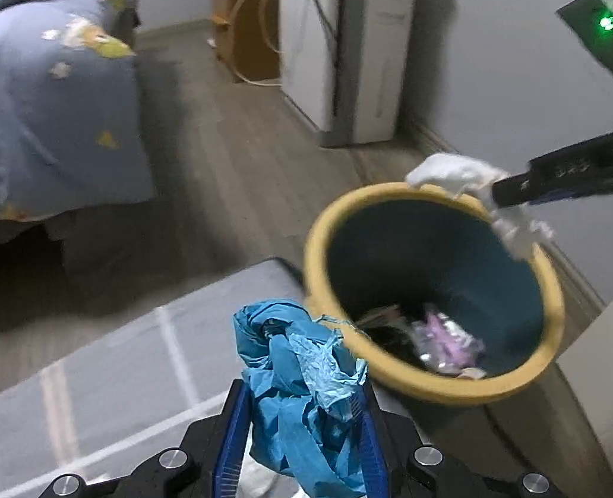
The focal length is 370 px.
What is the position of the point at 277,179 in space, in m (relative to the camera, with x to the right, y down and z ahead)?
(-0.069, -0.171, 0.877)

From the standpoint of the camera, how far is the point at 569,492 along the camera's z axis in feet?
1.169

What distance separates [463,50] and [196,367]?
877mm

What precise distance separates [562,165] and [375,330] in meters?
0.367

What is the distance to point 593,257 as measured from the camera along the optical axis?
0.545 m

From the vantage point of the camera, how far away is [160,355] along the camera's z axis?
0.286 meters

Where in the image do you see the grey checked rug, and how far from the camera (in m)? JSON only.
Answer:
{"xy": [95, 429], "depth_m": 0.233}

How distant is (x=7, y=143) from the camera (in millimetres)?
397

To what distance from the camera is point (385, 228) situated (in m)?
0.423

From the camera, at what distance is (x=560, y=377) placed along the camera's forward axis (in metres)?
0.505

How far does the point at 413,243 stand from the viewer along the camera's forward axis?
44.8 centimetres

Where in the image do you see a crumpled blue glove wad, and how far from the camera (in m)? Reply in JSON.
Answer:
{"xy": [297, 382], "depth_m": 0.103}

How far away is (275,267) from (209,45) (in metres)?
2.149

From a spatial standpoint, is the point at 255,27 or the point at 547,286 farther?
the point at 255,27

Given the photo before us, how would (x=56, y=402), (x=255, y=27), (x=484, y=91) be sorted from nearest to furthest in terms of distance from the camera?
1. (x=56, y=402)
2. (x=484, y=91)
3. (x=255, y=27)

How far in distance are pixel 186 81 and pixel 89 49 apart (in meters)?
1.155

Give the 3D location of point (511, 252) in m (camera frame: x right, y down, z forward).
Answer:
(0.149, -0.002, 0.236)

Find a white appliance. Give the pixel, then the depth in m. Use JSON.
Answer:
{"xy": [350, 37], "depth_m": 0.779}

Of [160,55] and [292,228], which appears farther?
[160,55]

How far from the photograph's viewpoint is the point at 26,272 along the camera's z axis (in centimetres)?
64.9

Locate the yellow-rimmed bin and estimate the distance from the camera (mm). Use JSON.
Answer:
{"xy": [427, 388], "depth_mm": 235}
